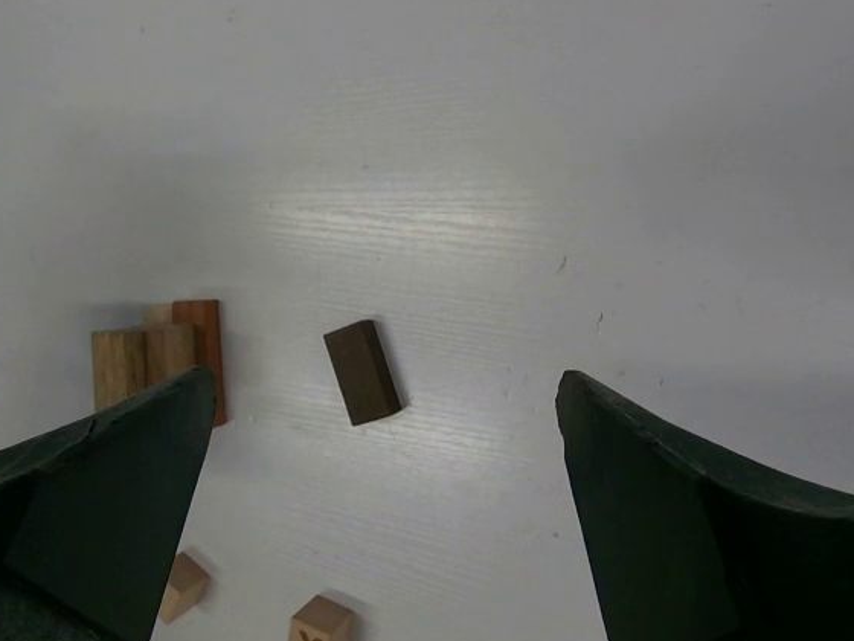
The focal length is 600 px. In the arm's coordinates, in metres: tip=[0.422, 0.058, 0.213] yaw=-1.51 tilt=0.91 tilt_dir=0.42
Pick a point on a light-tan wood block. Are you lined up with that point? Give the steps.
Light-tan wood block: at (321, 631)
Spot straight below the gripper: (549, 327)
Gap right in the picture ≈ -0.132 m
Gap up in the picture ≈ -0.192 m
Picture right, in the arm's axes = (cos(yaw), sin(yaw)) = (cos(-1.51), sin(-1.51)) = (0.061, -0.998)
Picture up, in the arm's axes = (-sin(yaw), cos(yaw)) = (0.998, 0.061)
Move = gap right × picture right + gap up × picture up = -0.132 × (0.061, -0.998) + (-0.192) × (0.998, 0.061) = (-0.200, 0.120) m
Goal = tip + move = (0.422, 0.058) + (-0.200, 0.120) = (0.222, 0.178) m
Distance to move = √((-0.200)² + 0.120²) = 0.233 m
Lined up (within 0.02 m)? 0.233 ≥ 0.02, so no
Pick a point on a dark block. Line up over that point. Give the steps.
Dark block: at (354, 347)
Spot straight below the gripper: (549, 327)
Gap right in the picture ≈ -0.114 m
Gap up in the picture ≈ -0.015 m
Picture right, in the arm's axes = (cos(yaw), sin(yaw)) = (cos(-1.51), sin(-1.51)) = (0.061, -0.998)
Picture up, in the arm's axes = (-sin(yaw), cos(yaw)) = (0.998, 0.061)
Move = gap right × picture right + gap up × picture up = -0.114 × (0.061, -0.998) + (-0.015) × (0.998, 0.061) = (-0.022, 0.113) m
Goal = tip + move = (0.422, 0.058) + (-0.022, 0.113) = (0.400, 0.171) m
Distance to move = √((-0.022)² + 0.113²) = 0.115 m
Already lined up (within 0.02 m)? 0.115 ≥ 0.02, so no
